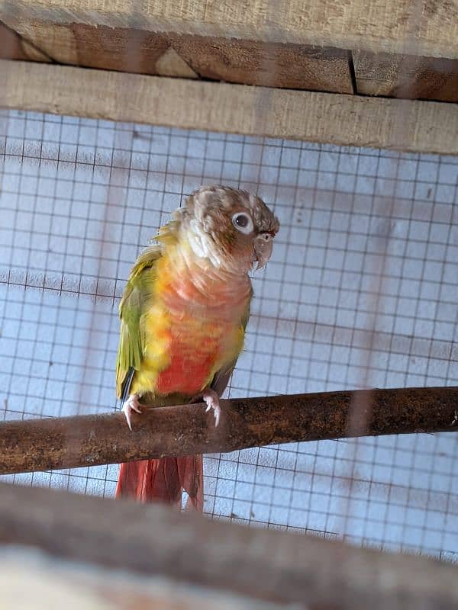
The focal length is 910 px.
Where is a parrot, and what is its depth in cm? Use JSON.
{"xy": [188, 325], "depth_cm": 55.4}
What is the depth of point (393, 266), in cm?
71.1
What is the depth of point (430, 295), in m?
0.703
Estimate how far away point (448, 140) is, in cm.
61.1
